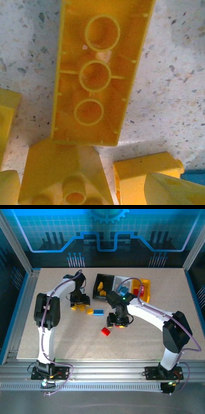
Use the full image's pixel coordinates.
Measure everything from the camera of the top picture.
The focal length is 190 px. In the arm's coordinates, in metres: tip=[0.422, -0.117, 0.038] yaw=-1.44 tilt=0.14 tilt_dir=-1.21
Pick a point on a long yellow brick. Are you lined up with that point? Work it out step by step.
Long yellow brick: pixel (100, 71)
Going straight down, the gripper lands at: (81, 181)
Error right in the image: about 0.009 m
Error up in the image: about 0.054 m
Image right, in the arm's axes = (cos(yaw), sin(yaw)) = (cos(-1.44), sin(-1.44)) = (0.130, -0.991)
Image up, in the arm's axes = (-sin(yaw), cos(yaw)) = (0.991, 0.130)
Move = error right * image right + error up * image up = 0.009 * (0.130, -0.991) + 0.054 * (0.991, 0.130) = (0.055, -0.002) m
Target = tip + move = (0.422, -0.117) + (0.055, -0.002) = (0.477, -0.119) m
Distance to move = sqrt(0.055^2 + (-0.002)^2) = 0.055 m
Lined up (within 0.02 m)? 0.055 >= 0.02, so no
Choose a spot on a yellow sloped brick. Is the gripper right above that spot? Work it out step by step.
Yellow sloped brick: pixel (65, 182)
Going straight down, the gripper lands at: (81, 181)
Error right in the image: about -0.008 m
Error up in the image: about 0.013 m
Image right, in the arm's axes = (cos(yaw), sin(yaw)) = (cos(-1.44), sin(-1.44)) = (0.130, -0.991)
Image up, in the arm's axes = (-sin(yaw), cos(yaw)) = (0.991, 0.130)
Move = error right * image right + error up * image up = -0.008 * (0.130, -0.991) + 0.013 * (0.991, 0.130) = (0.012, 0.010) m
Target = tip + move = (0.422, -0.117) + (0.012, 0.010) = (0.434, -0.107) m
Distance to move = sqrt(0.012^2 + 0.010^2) = 0.016 m
Lined up (within 0.02 m)? 0.016 < 0.02, so yes
